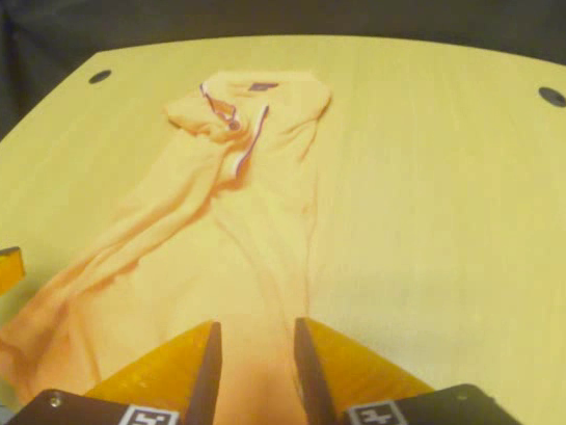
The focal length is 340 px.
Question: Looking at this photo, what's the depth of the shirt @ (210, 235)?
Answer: About 11.0 inches.

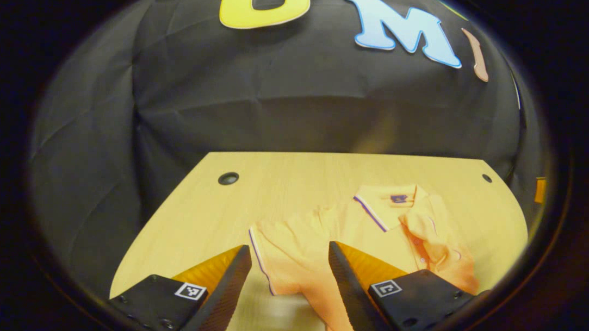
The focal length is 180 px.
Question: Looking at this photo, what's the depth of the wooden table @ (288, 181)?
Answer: About 16.6 inches.

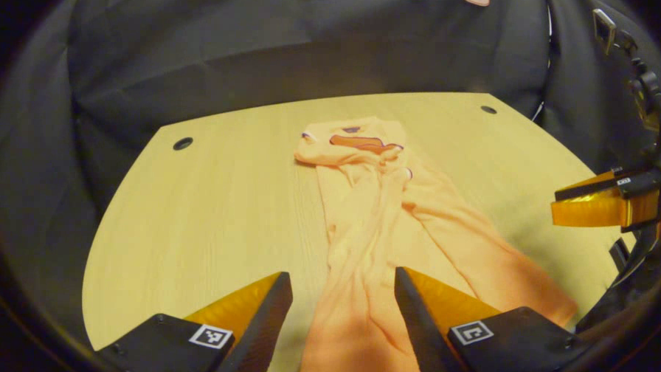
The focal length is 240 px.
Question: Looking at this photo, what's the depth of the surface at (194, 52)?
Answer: About 19.0 inches.

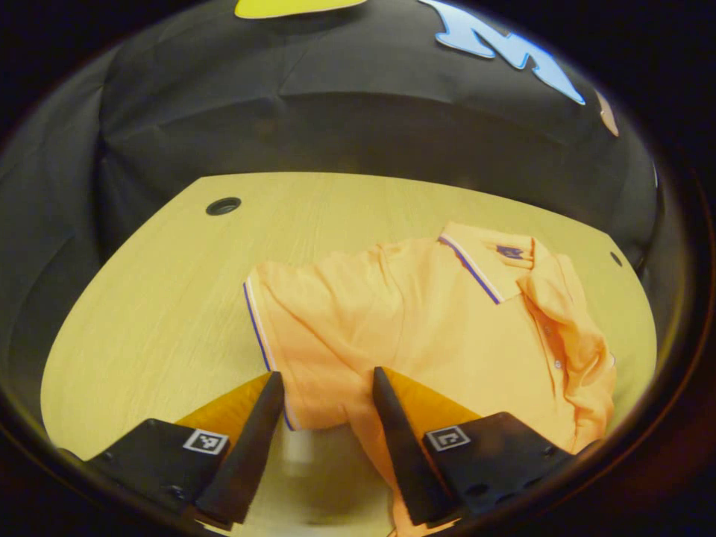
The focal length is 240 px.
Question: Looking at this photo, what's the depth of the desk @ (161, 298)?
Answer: About 7.2 inches.

